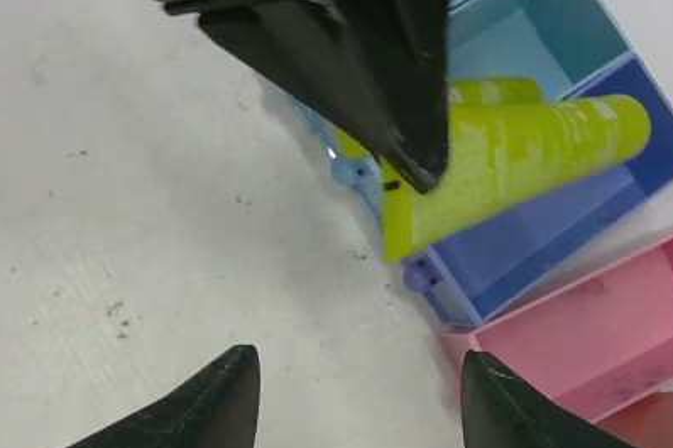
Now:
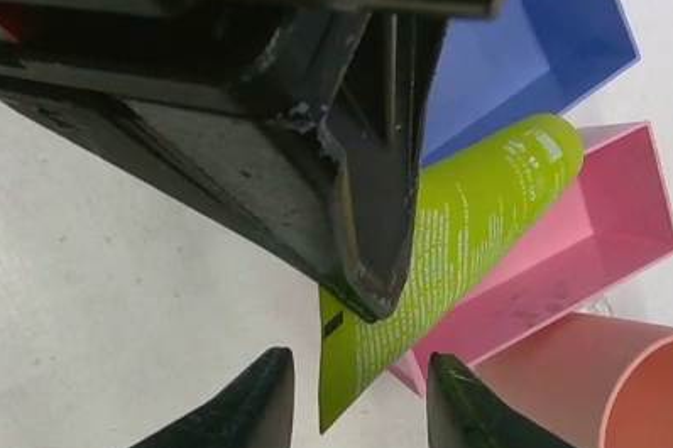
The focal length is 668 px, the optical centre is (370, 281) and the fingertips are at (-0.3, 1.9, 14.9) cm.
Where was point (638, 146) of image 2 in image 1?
out of view
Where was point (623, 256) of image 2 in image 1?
out of view
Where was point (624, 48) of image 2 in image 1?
out of view
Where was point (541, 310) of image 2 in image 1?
[638, 386]
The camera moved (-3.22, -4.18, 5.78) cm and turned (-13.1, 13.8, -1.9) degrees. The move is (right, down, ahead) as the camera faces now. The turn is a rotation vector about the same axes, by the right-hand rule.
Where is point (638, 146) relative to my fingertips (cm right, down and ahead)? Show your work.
Same point in image 1: out of view, so can't triangulate
Depth ~ 34.5 cm
Right of the camera ~ 14.0 cm
Down from the camera ~ -7.1 cm
From the fingertips = (right, down, depth) - fingertips = (14.0, -7.1, 34.5) - (-0.3, 1.9, 14.9) = (14.3, -9.0, 19.6) cm
Would closing now pinch that exact spot? no
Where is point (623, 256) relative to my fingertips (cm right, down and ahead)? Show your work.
Same point in image 1: out of view, so can't triangulate
Depth ~ 37.0 cm
Right of the camera = (x - centre x) * depth / focal length = (623 - 370) * 37.0 / 668 = 14.0 cm
Down from the camera = (y - centre y) * depth / focal length = (256 - 281) * 37.0 / 668 = -1.4 cm
From the fingertips = (right, down, depth) - fingertips = (14.0, -1.4, 37.0) - (-0.3, 1.9, 14.9) = (14.3, -3.3, 22.1) cm
Would closing now pinch that exact spot? no
